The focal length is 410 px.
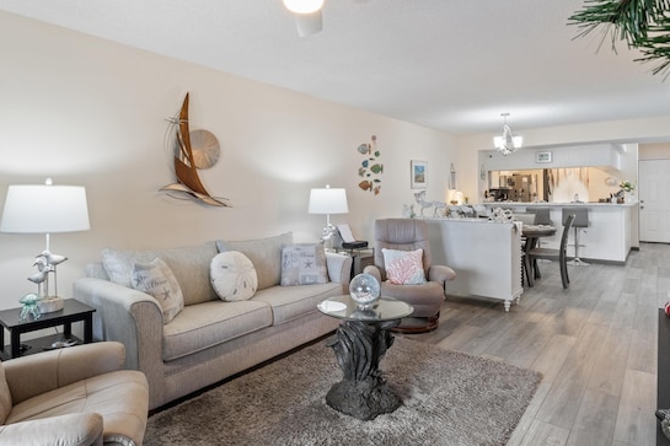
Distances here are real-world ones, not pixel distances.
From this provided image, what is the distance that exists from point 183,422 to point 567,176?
9.33 metres

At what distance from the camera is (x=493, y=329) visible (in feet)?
12.9

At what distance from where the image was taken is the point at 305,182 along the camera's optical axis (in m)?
4.75

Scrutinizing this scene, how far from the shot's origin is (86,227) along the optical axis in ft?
8.20

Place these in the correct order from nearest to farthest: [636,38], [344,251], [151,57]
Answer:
[636,38]
[151,57]
[344,251]

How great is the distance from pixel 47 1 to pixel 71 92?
60 cm

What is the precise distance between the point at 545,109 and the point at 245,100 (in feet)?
13.3

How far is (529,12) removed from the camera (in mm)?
2677

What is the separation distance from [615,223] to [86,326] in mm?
7897

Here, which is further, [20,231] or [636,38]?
[20,231]

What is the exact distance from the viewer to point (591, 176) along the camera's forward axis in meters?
9.15

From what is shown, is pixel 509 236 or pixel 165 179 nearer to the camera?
pixel 165 179

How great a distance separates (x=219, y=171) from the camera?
12.5 feet

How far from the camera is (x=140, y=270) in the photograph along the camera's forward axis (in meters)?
2.74

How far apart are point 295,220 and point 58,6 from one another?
2.80 metres

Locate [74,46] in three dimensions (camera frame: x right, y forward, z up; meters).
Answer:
(-1.84, 2.89, 1.25)

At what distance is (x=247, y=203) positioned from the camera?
13.5 feet

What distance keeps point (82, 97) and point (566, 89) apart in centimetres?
466

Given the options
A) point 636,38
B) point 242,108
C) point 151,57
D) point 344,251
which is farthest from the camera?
point 344,251

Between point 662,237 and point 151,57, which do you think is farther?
point 662,237

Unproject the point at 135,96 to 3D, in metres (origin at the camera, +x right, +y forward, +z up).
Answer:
(-1.57, 3.23, 1.00)

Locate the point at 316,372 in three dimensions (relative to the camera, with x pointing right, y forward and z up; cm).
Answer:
(-13, 302, -109)

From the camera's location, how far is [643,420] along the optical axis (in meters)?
2.37
